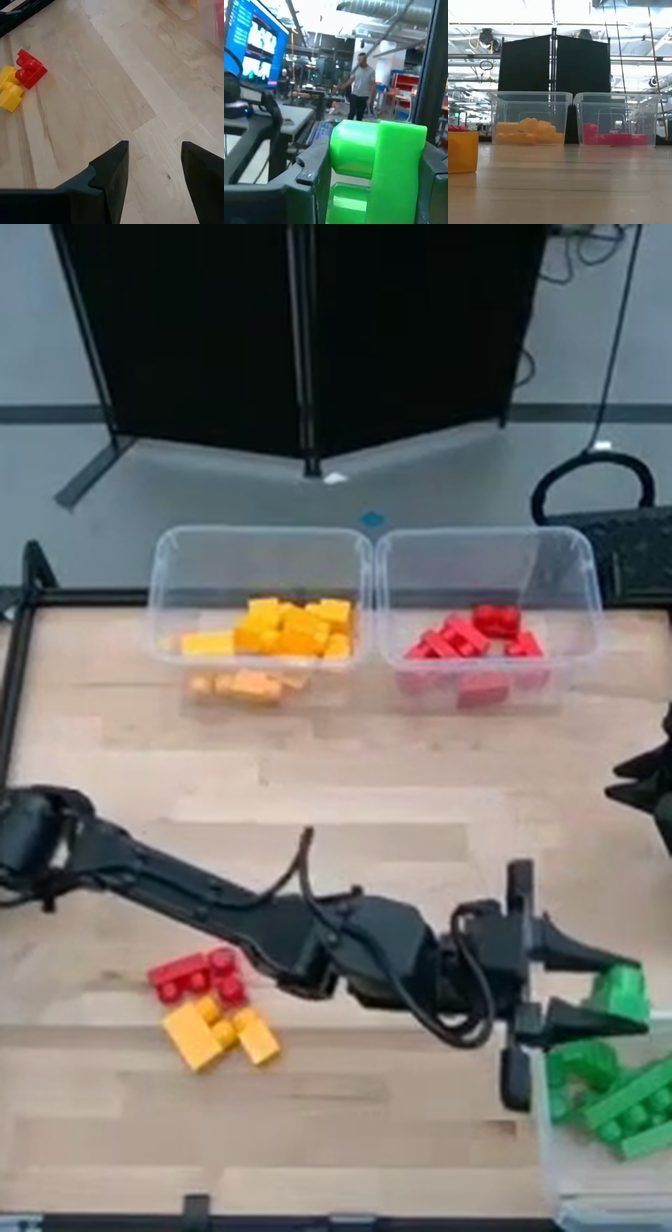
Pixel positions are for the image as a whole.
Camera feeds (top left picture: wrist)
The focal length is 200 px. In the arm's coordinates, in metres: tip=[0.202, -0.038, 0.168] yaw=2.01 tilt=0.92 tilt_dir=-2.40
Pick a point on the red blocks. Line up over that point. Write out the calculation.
Red blocks: pixel (30, 67)
Spot straight below the gripper: (198, 191)
Offset right in the image ≈ -0.325 m
Offset up in the image ≈ 0.273 m
Image right, in the arm's axes = (cos(yaw), sin(yaw)) = (cos(2.01), sin(2.01)) = (-0.425, 0.905)
Image up, in the arm's axes = (-sin(yaw), cos(yaw)) = (-0.905, -0.425)
Move = offset right × image right + offset up × image up = -0.325 × (-0.425, 0.905) + 0.273 × (-0.905, -0.425) = (-0.109, -0.410) m
Goal = tip + move = (0.202, -0.038) + (-0.109, -0.410) = (0.093, -0.448) m
Length of the move = √((-0.109)² + (-0.410)²) = 0.424 m
Lined up already (within 0.02 m)? 0.424 ≥ 0.02, so no
